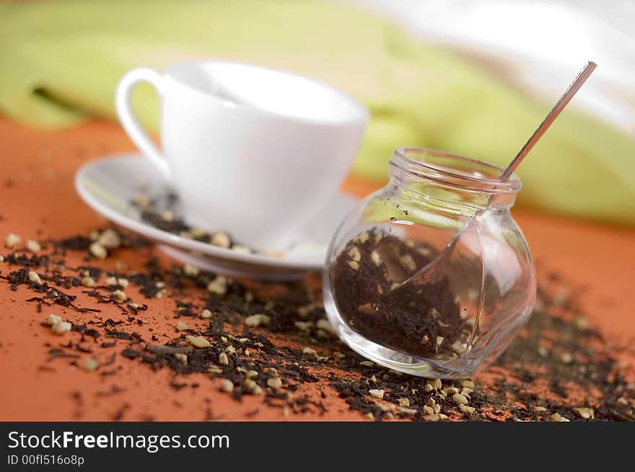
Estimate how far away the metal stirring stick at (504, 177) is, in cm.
43.9
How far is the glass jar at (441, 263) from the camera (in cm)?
44.0
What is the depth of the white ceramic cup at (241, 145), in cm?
50.7
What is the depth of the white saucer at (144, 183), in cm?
51.6
